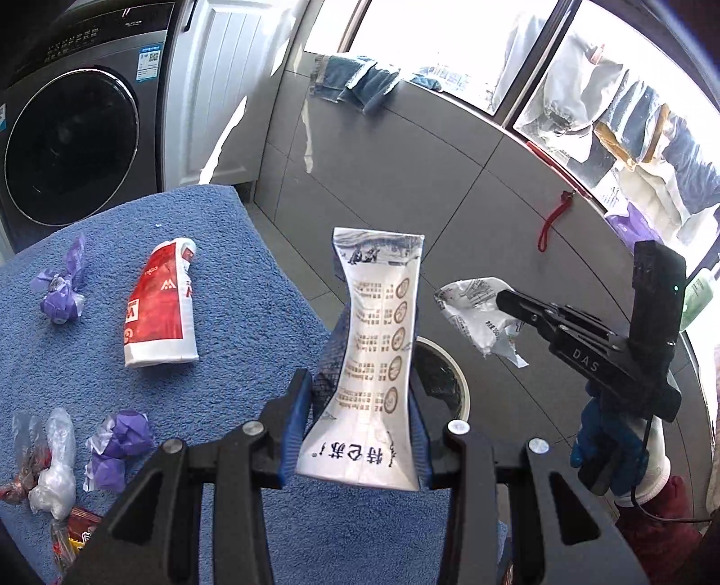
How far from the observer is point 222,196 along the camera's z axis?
1.087 feet

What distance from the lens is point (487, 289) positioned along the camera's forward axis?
209 millimetres

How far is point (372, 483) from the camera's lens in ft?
0.26

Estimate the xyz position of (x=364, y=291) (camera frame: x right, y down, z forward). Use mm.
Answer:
(4, -5, 121)

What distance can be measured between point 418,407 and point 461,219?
52.0 cm

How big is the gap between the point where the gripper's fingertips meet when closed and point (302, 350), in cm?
12.4

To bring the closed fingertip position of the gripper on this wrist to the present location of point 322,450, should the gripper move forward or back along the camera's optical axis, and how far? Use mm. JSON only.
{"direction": "back", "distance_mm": 40}

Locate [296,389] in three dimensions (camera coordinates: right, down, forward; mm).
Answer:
(-23, 33, 102)

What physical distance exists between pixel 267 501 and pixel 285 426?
13.6cm

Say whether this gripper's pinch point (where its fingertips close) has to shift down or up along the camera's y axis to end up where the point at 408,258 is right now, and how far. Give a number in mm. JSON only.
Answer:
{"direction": "up", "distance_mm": 56}

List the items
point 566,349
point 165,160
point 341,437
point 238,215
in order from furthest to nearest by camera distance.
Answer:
point 165,160
point 238,215
point 566,349
point 341,437

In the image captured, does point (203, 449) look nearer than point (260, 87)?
Yes

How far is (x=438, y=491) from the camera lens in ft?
0.65

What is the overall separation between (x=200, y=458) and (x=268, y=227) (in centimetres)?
107.4

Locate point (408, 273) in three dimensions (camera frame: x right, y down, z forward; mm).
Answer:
(24, -13, 123)

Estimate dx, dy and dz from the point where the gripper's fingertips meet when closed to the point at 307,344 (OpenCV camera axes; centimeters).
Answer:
(-4.4, 0.3, 11.9)

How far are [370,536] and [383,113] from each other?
0.73m

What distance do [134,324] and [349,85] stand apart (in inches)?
25.81

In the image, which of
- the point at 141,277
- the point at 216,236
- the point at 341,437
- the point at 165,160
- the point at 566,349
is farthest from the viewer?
the point at 165,160

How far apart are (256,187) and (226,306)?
3.286 feet

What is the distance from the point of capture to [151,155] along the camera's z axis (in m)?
0.58

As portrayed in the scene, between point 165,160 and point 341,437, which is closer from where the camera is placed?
point 341,437

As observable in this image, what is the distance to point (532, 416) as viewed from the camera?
21.55 inches

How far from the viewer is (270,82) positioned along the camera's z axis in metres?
0.69

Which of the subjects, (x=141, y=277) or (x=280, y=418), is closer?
(x=280, y=418)

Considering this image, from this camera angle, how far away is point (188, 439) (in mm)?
162

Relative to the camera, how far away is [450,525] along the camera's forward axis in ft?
0.15
